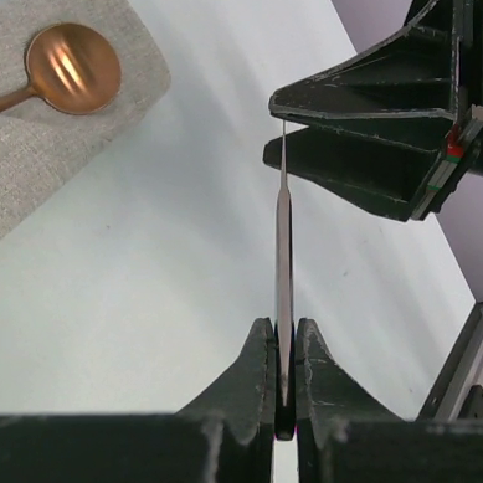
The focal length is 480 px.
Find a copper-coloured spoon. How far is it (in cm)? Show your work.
Location: (72, 65)
Edges: (47, 103), (48, 27)
Size in the image = sqrt((48 - 47)^2 + (103 - 27)^2) = 76 px
True size ≈ 4.1 cm
Depth = focal length * true size / size in the image = 480 * 4.1 / 76 = 25.9 cm
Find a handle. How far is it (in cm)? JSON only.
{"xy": [9, 101], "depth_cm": 24.4}
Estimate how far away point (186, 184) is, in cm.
34.6
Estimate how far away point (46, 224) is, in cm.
26.1
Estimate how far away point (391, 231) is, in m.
0.564
